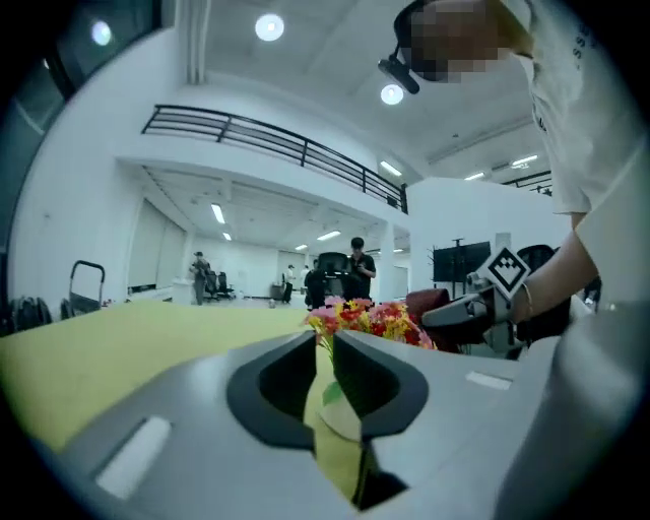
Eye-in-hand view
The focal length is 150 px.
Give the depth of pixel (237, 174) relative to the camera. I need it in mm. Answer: 1964
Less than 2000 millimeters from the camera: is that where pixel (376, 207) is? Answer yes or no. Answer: No.
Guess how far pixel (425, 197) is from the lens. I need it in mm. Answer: 3416
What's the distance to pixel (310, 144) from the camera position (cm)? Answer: 279.1
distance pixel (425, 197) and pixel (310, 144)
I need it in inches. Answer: 121.6
